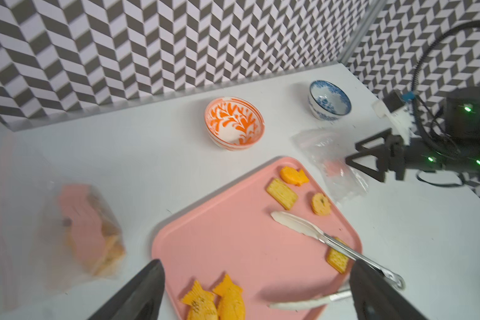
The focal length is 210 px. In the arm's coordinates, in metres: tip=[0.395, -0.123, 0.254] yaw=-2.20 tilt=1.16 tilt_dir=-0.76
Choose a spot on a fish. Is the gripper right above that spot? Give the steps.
Fish: pixel (198, 298)
Where the gripper would land: (200, 304)
Gap right in the picture ≈ -0.003 m
Gap up in the picture ≈ 0.006 m
Picture right, in the arm's axes = (cos(yaw), sin(yaw)) = (cos(-2.20), sin(-2.20)) = (-0.589, -0.808)
Picture up, in the arm's axes = (-sin(yaw), cos(yaw)) = (0.808, -0.589)
Move = gap right × picture right + gap up × picture up = -0.003 × (-0.589, -0.808) + 0.006 × (0.808, -0.589) = (0.007, -0.001) m
Goal = tip + move = (0.395, -0.123) + (0.007, -0.001) = (0.402, -0.124) m
Length of the move = √(0.007² + (-0.001)²) = 0.007 m
Lined up (within 0.02 m)? 0.007 < 0.02, so yes
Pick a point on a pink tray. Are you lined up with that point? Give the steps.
Pink tray: pixel (229, 237)
Where the gripper would land: (200, 304)
Gap right in the picture ≈ 0.037 m
Gap up in the picture ≈ 0.082 m
Picture right, in the arm's axes = (cos(yaw), sin(yaw)) = (cos(-2.20), sin(-2.20)) = (-0.589, -0.808)
Picture up, in the arm's axes = (-sin(yaw), cos(yaw)) = (0.808, -0.589)
Move = gap right × picture right + gap up × picture up = 0.037 × (-0.589, -0.808) + 0.082 × (0.808, -0.589) = (0.044, -0.078) m
Goal = tip + move = (0.395, -0.123) + (0.044, -0.078) = (0.439, -0.201) m
Length of the move = √(0.044² + (-0.078)²) = 0.090 m
Lined up (within 0.02 m)? 0.090 ≥ 0.02, so no
